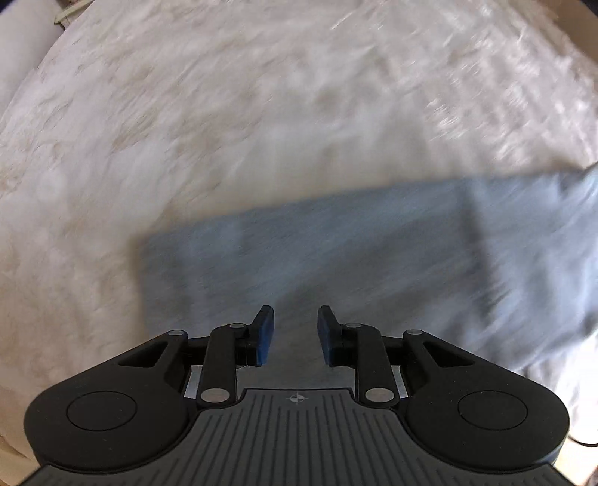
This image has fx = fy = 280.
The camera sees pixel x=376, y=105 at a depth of 242mm.
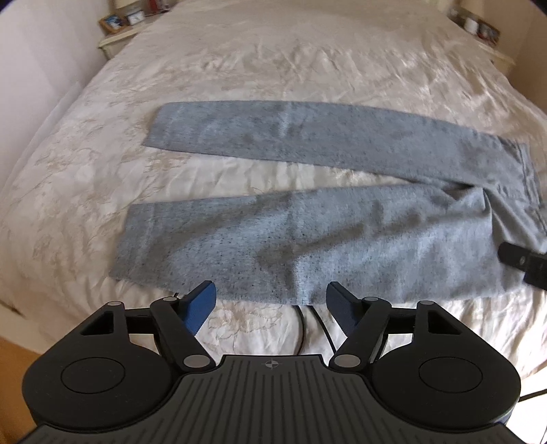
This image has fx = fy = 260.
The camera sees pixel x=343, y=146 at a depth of 395mm.
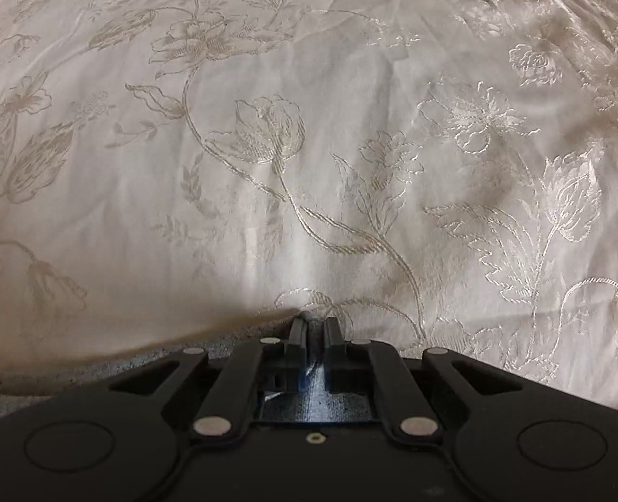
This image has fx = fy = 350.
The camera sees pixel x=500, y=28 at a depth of 204mm.
